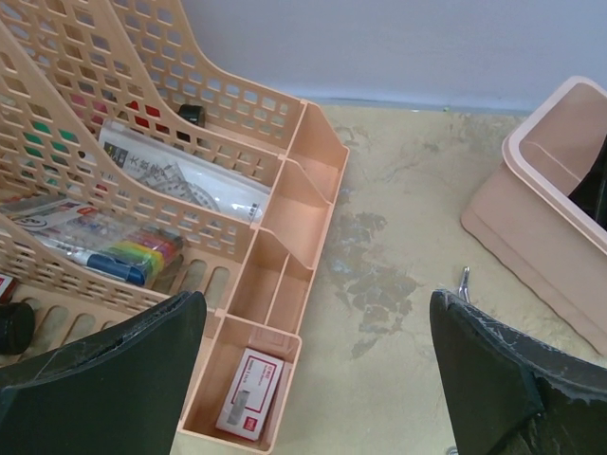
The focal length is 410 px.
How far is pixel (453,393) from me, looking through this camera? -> 4.6 inches
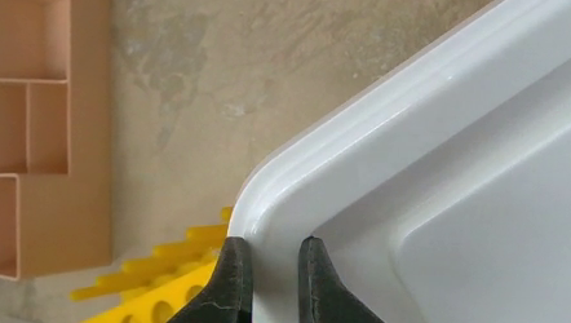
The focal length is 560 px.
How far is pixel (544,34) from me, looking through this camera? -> 5.1 inches
